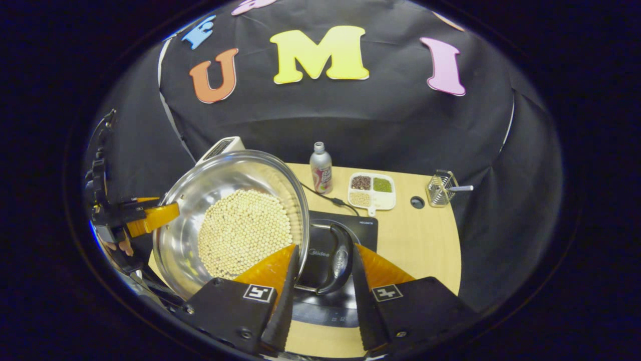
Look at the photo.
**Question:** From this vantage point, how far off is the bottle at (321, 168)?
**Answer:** About 44.7 cm.

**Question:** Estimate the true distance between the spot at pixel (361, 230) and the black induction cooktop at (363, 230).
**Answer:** Estimated: 0.5 cm.

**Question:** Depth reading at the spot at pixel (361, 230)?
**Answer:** Roughly 37.2 cm.

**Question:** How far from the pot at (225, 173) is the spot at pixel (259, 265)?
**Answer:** approx 18.6 cm

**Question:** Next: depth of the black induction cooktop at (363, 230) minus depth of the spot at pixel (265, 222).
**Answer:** The black induction cooktop at (363, 230) is farther by 16.7 cm.

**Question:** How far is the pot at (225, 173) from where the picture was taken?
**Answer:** The camera is 22.2 cm from the pot at (225, 173).

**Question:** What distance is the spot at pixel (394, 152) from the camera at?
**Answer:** About 62.4 cm.

